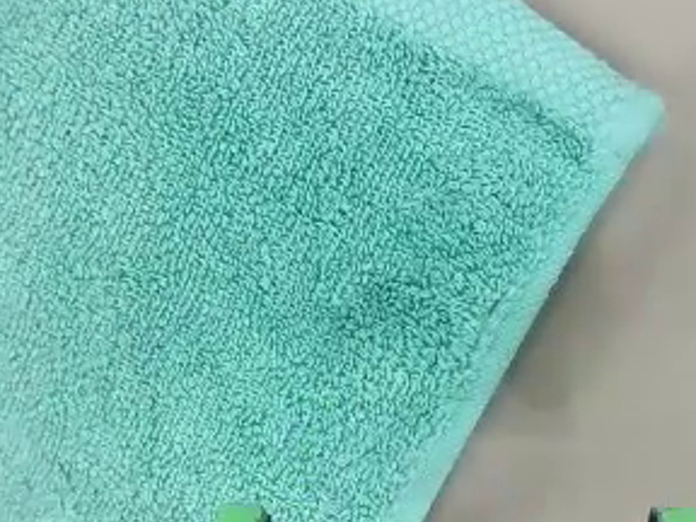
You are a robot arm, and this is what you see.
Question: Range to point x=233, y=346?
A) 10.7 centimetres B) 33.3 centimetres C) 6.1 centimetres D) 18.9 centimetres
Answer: D)

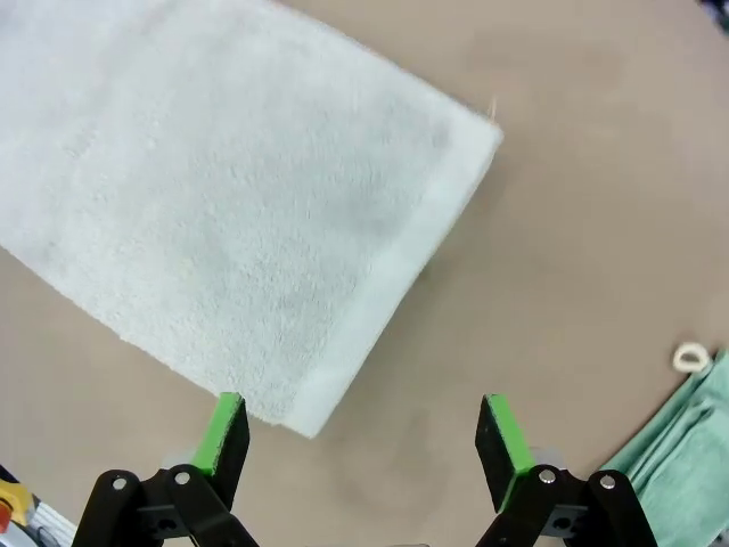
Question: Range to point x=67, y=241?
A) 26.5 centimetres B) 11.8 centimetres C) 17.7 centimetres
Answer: C)

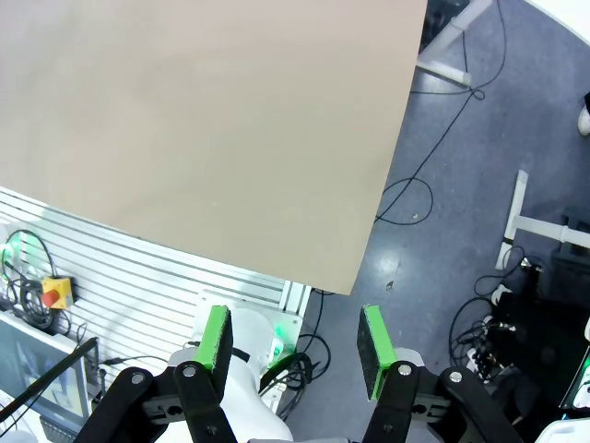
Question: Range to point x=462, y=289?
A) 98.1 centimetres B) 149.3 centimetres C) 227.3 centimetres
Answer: B)

